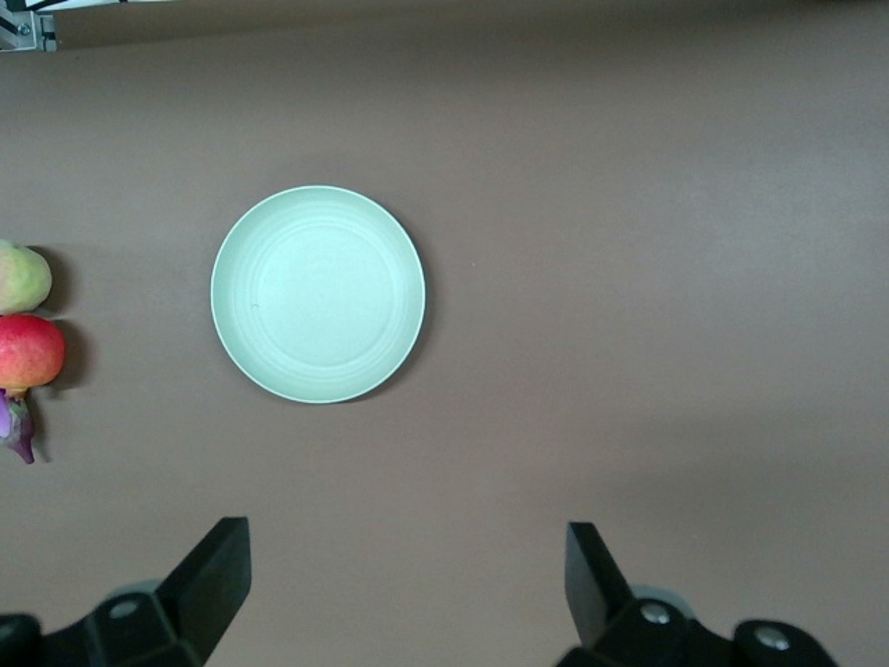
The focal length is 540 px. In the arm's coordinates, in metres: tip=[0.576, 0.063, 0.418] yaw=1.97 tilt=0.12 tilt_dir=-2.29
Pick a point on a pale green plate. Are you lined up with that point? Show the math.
Pale green plate: pixel (320, 288)
Spot straight below the gripper: (454, 386)
Offset right in the image ≈ -0.143 m
Offset up in the image ≈ 0.107 m
Image right, in the arm's axes = (cos(yaw), sin(yaw)) = (cos(1.97), sin(1.97)) = (-0.389, 0.921)
Image up, in the arm's axes = (-sin(yaw), cos(yaw)) = (-0.921, -0.389)
Move = offset right × image right + offset up × image up = -0.143 × (-0.389, 0.921) + 0.107 × (-0.921, -0.389) = (-0.043, -0.173) m
Goal = tip + move = (0.576, 0.063) + (-0.043, -0.173) = (0.533, -0.110) m
Length of the move = √((-0.043)² + (-0.173)²) = 0.178 m
Lined up (within 0.02 m)? 0.178 ≥ 0.02, so no
